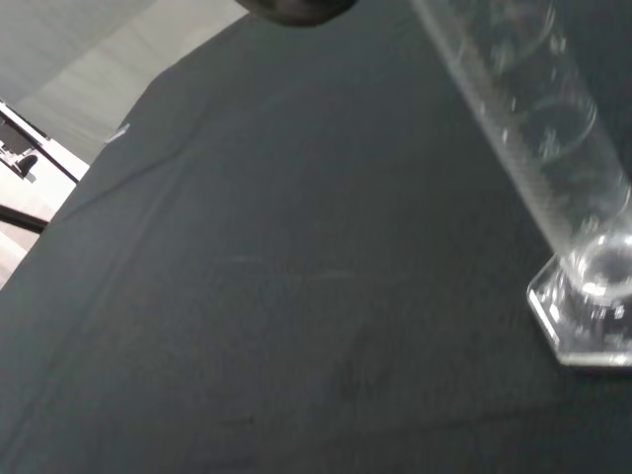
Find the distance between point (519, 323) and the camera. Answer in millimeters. Maybe 215 mm.
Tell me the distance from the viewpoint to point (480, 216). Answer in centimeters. Around 26 cm.
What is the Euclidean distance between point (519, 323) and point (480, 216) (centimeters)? It's about 6 cm.
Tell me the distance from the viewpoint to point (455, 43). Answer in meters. It's roughly 0.14 m from the lens.
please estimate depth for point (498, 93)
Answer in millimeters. Roughly 150 mm.
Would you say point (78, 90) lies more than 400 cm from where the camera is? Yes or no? No.
